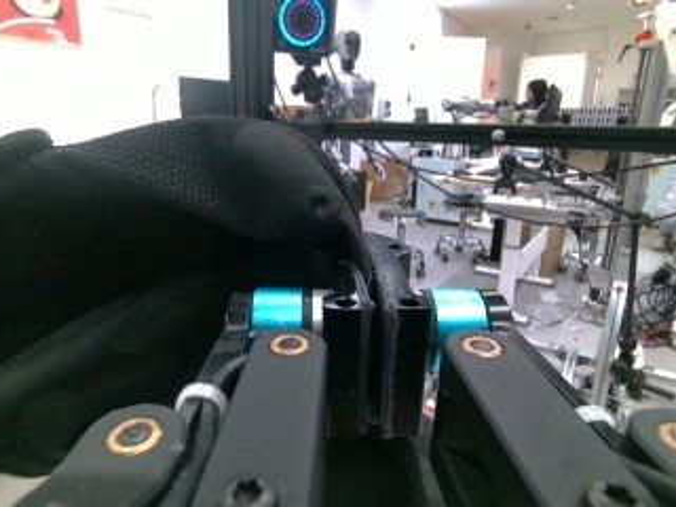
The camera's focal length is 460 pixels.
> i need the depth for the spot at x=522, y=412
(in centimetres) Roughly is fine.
roughly 6 centimetres
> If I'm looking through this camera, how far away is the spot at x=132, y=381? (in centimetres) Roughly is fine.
roughly 11 centimetres
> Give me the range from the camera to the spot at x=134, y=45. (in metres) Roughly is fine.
roughly 3.01 metres
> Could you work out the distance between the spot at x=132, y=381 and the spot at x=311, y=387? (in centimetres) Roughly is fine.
roughly 7 centimetres
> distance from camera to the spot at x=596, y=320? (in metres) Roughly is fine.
roughly 2.49 metres
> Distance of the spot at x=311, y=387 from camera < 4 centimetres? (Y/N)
N
